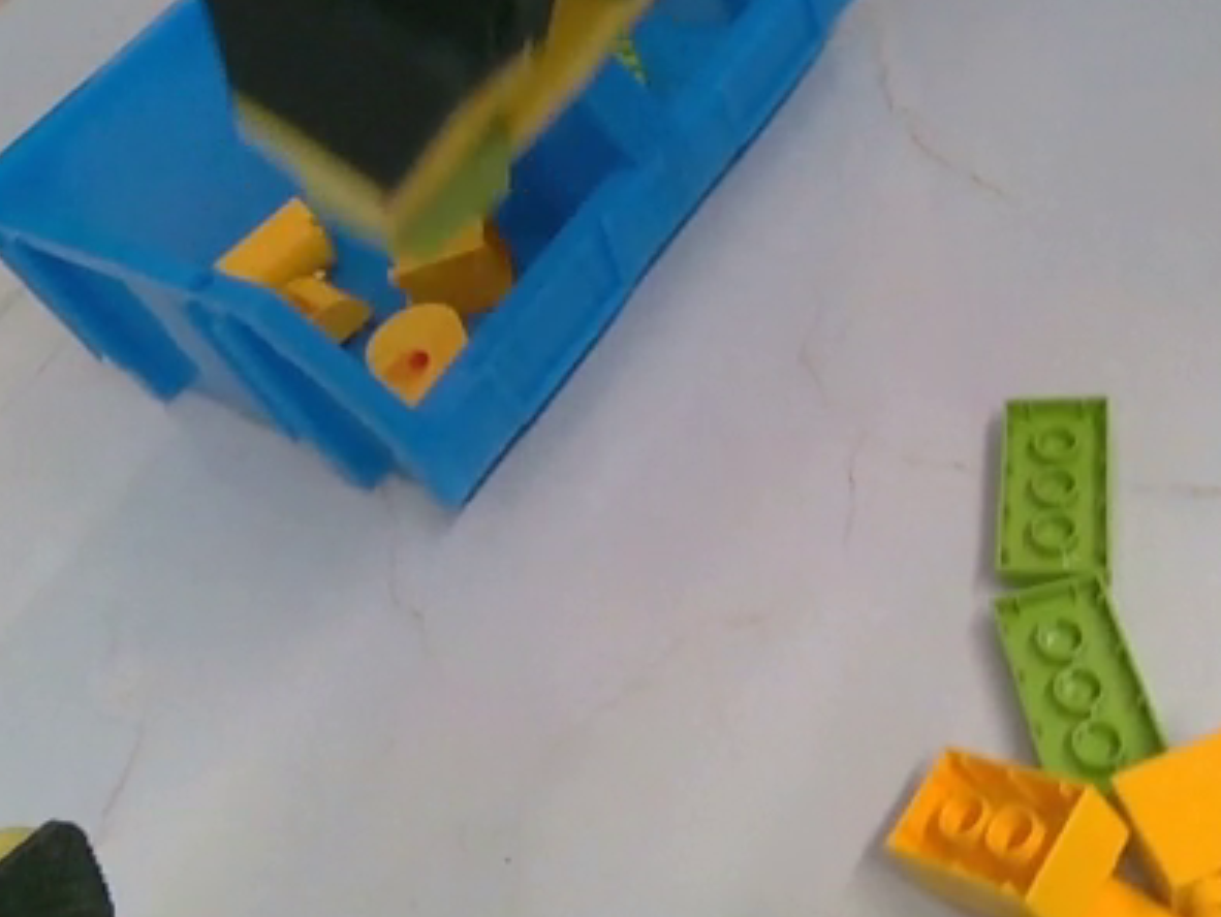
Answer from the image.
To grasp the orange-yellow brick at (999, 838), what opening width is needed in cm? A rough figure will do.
The real width of the orange-yellow brick at (999, 838) is roughly 4cm.
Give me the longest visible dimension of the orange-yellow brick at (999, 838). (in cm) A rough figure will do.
Measured end to end, the orange-yellow brick at (999, 838) is approximately 5cm.
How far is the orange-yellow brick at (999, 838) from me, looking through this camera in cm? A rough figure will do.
Looking through the camera, the orange-yellow brick at (999, 838) is about 29cm away.
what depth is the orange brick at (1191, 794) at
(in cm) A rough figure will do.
The orange brick at (1191, 794) has a depth from the camera of 28cm.
